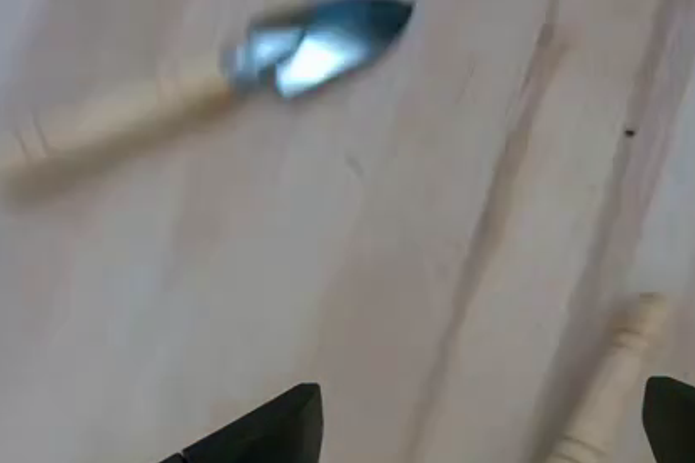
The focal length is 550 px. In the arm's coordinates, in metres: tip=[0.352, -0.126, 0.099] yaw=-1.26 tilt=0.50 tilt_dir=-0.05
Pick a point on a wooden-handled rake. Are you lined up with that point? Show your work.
Wooden-handled rake: pixel (593, 415)
Spot straight below the gripper: (404, 385)
Error right in the image ≈ 0.069 m
Error up in the image ≈ -0.011 m
Image right, in the arm's axes = (cos(yaw), sin(yaw)) = (cos(-1.26), sin(-1.26)) = (0.306, -0.952)
Image up, in the arm's axes = (-sin(yaw), cos(yaw)) = (0.952, 0.306)
Move = error right · image right + error up · image up = 0.069 · (0.306, -0.952) + (-0.011) · (0.952, 0.306) = (0.011, -0.069) m
New position = tip + move = (0.352, -0.126) + (0.011, -0.069) = (0.363, -0.195) m
Distance to move = √(0.011² + (-0.069)²) = 0.070 m
Lined up (within 0.02 m)? 0.070 ≥ 0.02, so no
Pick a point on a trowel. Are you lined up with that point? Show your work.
Trowel: pixel (207, 89)
Spot straight below the gripper: (404, 385)
Error right in the image ≈ -0.079 m
Error up in the image ≈ 0.116 m
Image right, in the arm's axes = (cos(yaw), sin(yaw)) = (cos(-1.26), sin(-1.26)) = (0.306, -0.952)
Image up, in the arm's axes = (-sin(yaw), cos(yaw)) = (0.952, 0.306)
Move = error right · image right + error up · image up = -0.079 · (0.306, -0.952) + 0.116 · (0.952, 0.306) = (0.086, 0.111) m
New position = tip + move = (0.352, -0.126) + (0.086, 0.111) = (0.438, -0.015) m
Distance to move = √(0.086² + 0.111²) = 0.140 m
Lined up (within 0.02 m)? 0.140 ≥ 0.02, so no
